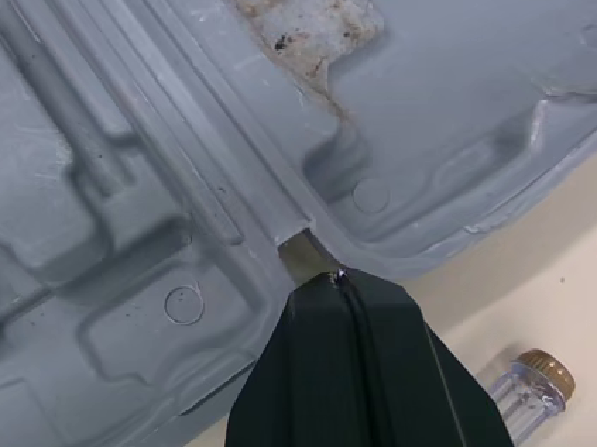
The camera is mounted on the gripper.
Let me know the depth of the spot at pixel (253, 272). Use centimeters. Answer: roughly 10.7 centimeters
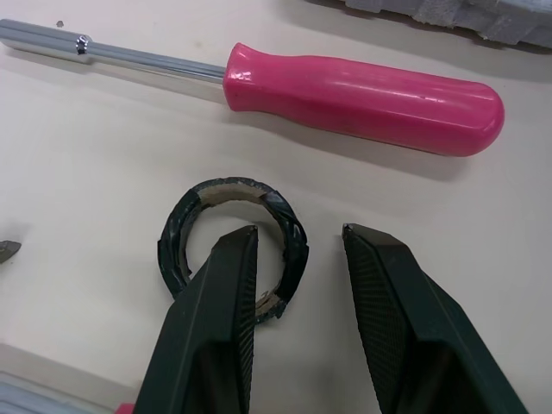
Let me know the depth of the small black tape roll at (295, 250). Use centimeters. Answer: roughly 9.7 centimeters
